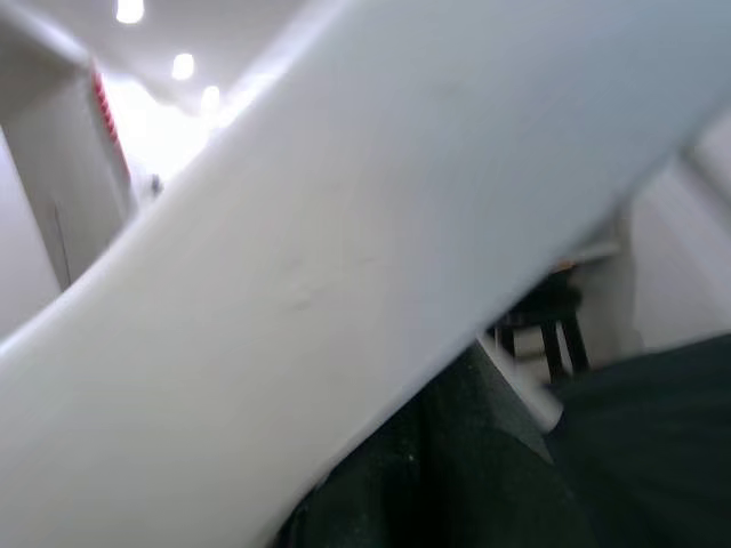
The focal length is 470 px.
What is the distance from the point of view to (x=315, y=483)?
2.47 inches
